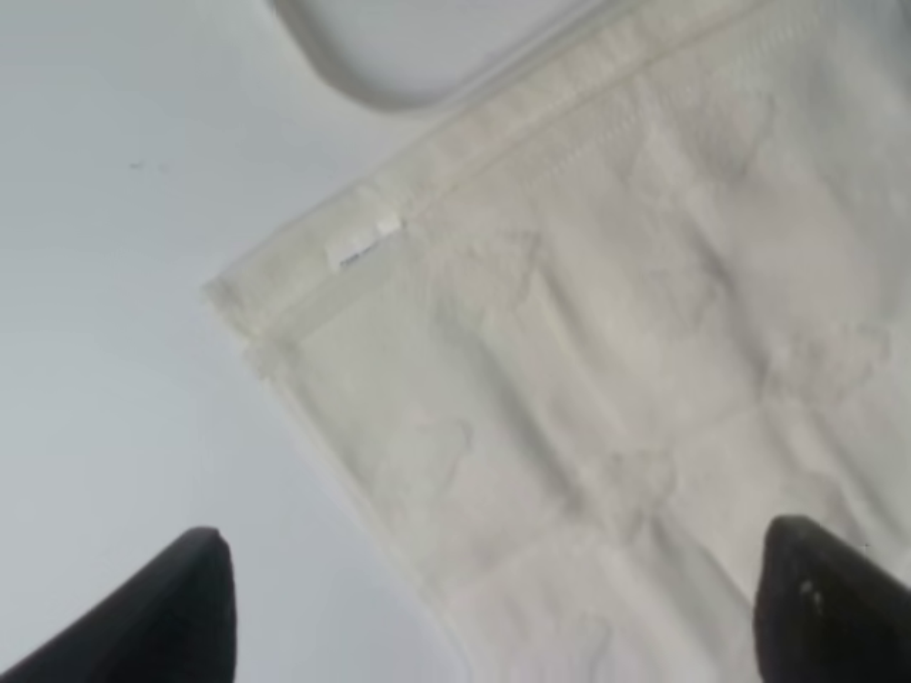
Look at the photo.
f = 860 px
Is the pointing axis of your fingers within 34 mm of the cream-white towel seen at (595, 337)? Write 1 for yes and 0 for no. 0
